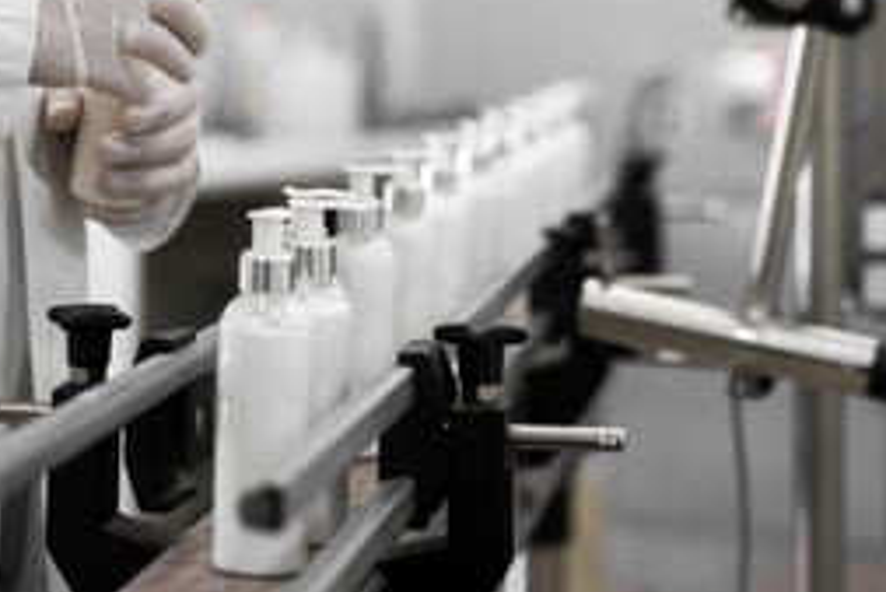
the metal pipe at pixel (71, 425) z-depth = 1.16 m.
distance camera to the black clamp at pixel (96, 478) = 1.32 m.
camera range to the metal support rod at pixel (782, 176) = 1.82 m.
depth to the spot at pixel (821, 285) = 1.91 m.
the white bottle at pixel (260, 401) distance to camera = 1.28 m.
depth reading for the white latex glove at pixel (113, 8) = 1.50 m.
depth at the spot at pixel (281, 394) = 1.28 m.
